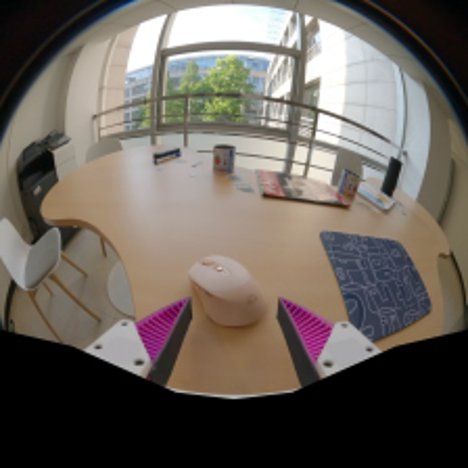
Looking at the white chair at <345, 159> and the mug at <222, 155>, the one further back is the white chair.
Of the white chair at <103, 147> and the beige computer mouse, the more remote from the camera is the white chair.
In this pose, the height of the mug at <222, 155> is 8.2 cm.
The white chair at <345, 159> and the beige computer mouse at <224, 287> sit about 163.9 cm from each other.
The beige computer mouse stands 4.2 cm high.
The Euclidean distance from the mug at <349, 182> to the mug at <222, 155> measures 43.2 cm.
